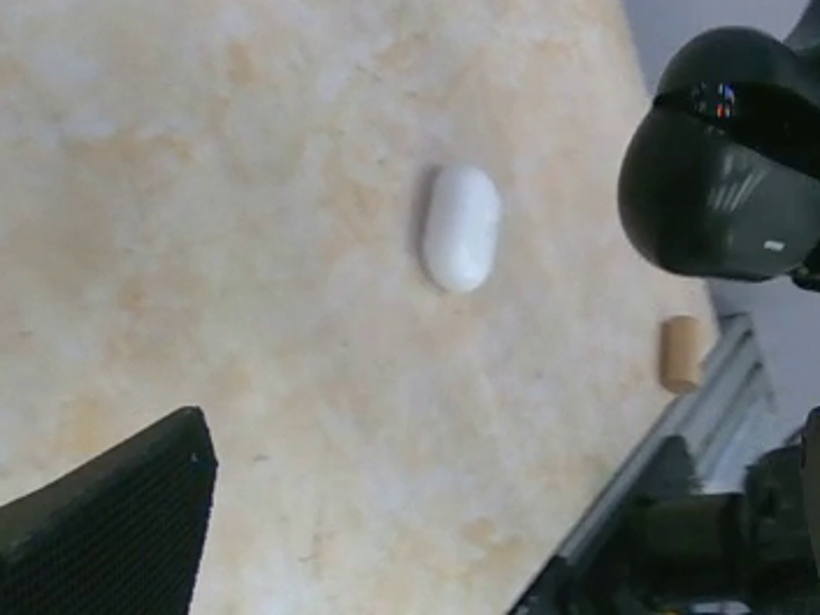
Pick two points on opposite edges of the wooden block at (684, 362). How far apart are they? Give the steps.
Real size ≈ 5.5 cm
Endpoints: (684, 316), (684, 393)
Size in the image = 393 - 316 = 77 px
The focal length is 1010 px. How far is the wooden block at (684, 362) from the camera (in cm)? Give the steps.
Distance = focal length · real size / size in the image = 1010 · 5.5 / 77 = 72.1 cm
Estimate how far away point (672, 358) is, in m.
0.70
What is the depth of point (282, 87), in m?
0.42
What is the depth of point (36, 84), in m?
0.32
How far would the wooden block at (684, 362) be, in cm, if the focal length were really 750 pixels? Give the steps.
Distance = focal length · real size / size in the image = 750 · 5.5 / 77 = 53.6 cm
